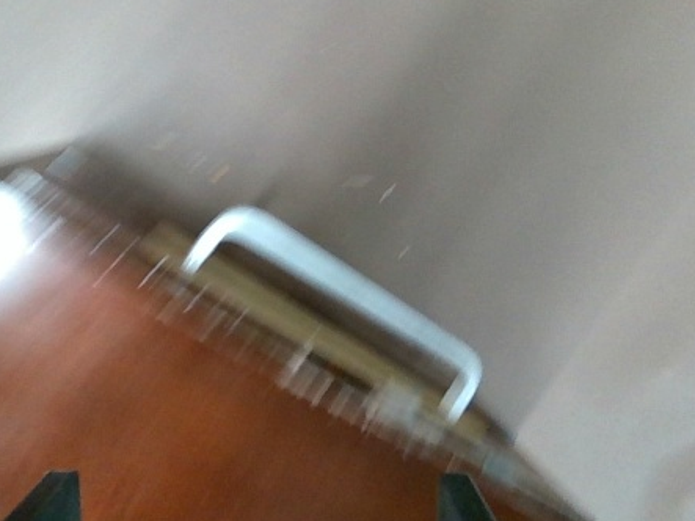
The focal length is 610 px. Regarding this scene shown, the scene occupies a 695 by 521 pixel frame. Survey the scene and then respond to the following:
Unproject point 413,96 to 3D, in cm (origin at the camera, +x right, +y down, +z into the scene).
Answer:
(4.7, -12.0, 44.8)

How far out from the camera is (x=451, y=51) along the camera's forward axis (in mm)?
446

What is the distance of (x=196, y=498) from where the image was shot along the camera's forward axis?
245 mm

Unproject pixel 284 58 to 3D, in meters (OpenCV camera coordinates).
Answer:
(-0.044, -0.140, 0.419)

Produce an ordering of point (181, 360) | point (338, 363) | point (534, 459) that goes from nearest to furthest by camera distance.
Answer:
1. point (181, 360)
2. point (338, 363)
3. point (534, 459)

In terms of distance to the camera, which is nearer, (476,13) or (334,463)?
(334,463)

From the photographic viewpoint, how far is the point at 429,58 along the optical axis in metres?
0.444

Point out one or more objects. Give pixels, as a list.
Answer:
- white bar handle (333, 306)

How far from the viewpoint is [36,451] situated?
0.224 metres

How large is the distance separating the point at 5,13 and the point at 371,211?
0.280m

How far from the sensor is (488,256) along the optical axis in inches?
19.43

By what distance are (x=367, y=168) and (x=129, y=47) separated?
186 mm

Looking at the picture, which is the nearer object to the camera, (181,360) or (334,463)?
(181,360)

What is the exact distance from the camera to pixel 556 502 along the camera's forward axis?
0.304 metres

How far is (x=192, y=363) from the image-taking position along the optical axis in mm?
231

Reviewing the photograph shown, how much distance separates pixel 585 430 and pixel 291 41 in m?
0.414

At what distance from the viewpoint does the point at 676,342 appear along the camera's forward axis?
55.3cm

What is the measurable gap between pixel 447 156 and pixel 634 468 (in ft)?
1.132
